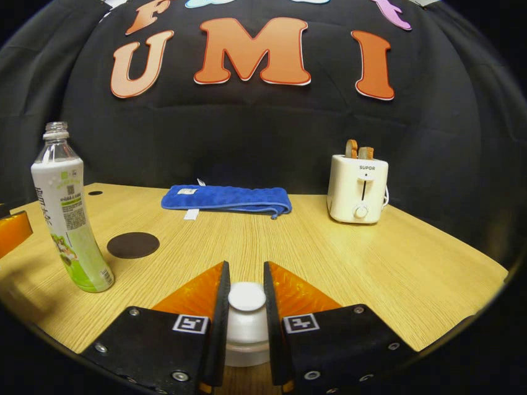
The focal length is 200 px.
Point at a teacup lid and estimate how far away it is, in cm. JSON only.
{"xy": [246, 304], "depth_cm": 8.7}
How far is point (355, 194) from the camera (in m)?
0.394
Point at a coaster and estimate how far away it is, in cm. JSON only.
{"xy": [132, 245], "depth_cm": 29.1}
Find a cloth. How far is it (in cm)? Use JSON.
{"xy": [227, 198], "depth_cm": 51.3}
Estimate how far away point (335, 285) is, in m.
0.206
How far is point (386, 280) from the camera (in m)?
0.190
